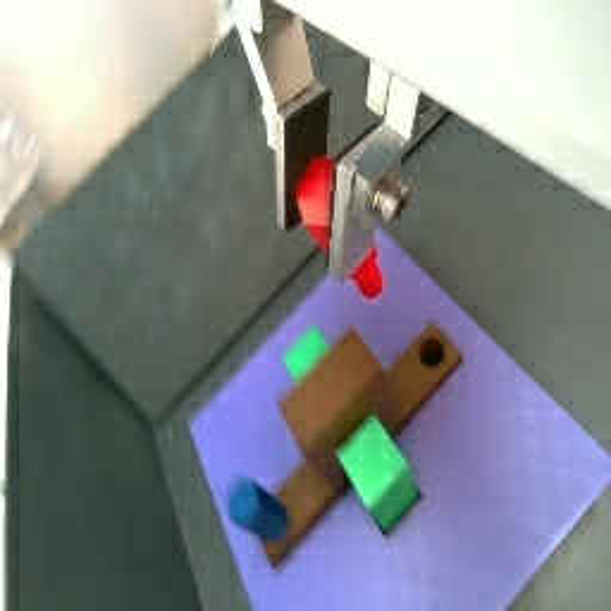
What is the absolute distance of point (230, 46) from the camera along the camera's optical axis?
1.353ft

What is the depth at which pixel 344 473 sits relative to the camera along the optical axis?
0.858ft

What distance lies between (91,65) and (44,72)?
0.086m

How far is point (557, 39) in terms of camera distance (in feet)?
0.183

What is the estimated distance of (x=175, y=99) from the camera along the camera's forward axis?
16.08 inches

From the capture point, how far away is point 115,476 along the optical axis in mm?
352

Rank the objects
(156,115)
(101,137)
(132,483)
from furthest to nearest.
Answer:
(101,137) → (156,115) → (132,483)

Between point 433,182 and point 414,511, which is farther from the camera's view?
point 433,182

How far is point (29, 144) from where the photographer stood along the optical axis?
756 mm

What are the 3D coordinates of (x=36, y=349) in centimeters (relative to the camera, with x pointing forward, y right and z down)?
(36.4, -25.7, 3.0)

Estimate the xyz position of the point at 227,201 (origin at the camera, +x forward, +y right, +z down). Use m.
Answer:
(0.426, -0.080, -0.091)

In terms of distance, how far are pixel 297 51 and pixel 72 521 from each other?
0.308 metres

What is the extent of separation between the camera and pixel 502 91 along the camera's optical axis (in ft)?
0.210

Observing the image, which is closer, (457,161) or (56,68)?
(457,161)

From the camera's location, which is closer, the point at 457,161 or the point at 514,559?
the point at 514,559

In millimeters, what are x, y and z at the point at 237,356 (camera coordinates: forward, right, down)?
(434, -71, 42)

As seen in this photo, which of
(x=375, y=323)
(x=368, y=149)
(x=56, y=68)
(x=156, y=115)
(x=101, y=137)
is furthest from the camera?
(x=101, y=137)

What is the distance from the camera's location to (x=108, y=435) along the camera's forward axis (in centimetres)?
37.6

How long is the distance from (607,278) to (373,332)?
206 millimetres

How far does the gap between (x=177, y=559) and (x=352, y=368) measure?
0.241m

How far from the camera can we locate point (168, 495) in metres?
0.388

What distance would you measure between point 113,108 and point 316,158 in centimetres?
82.8

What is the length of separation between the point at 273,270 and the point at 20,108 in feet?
2.102
